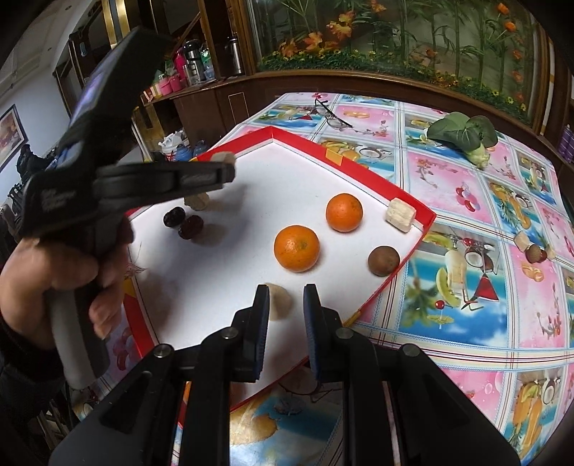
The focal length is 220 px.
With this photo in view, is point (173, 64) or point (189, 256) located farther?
point (173, 64)

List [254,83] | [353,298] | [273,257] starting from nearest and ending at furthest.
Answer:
[353,298] < [273,257] < [254,83]

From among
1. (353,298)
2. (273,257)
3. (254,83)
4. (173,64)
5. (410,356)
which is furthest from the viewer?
(173,64)

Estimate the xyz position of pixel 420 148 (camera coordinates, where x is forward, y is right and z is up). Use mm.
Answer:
(280, 214, 139)

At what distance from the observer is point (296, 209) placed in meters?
0.21

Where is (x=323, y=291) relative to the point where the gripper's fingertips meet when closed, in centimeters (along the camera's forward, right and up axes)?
(2.6, 2.7, -0.3)

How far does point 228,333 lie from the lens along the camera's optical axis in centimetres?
7.2

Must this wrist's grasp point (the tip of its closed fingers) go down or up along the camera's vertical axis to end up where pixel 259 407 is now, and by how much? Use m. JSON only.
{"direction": "down", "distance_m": 0.073}

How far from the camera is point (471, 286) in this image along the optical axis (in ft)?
0.45

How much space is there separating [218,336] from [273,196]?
6.82 inches

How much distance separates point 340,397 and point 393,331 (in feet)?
0.19

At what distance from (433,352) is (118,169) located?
0.21 meters

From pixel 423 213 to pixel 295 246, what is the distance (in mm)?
122

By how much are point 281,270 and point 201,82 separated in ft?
5.15

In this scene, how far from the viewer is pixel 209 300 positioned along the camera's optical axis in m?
0.16

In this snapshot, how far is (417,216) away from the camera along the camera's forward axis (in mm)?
176

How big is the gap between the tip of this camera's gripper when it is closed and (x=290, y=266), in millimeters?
30

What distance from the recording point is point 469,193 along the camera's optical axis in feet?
0.68

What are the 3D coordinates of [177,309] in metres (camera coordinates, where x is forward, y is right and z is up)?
(0.155, -0.085, -0.058)

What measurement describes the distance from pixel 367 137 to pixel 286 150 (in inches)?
5.45

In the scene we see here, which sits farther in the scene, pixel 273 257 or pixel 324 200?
pixel 324 200

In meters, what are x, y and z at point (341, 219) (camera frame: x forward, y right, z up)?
(0.172, 0.045, 0.013)

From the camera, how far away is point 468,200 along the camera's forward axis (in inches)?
7.84

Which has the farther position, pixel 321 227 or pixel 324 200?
pixel 324 200

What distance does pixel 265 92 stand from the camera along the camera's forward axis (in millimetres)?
1091

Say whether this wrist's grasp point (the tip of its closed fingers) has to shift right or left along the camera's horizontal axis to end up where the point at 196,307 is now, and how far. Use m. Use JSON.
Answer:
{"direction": "left", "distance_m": 0.069}

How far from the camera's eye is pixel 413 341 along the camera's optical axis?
0.12 m
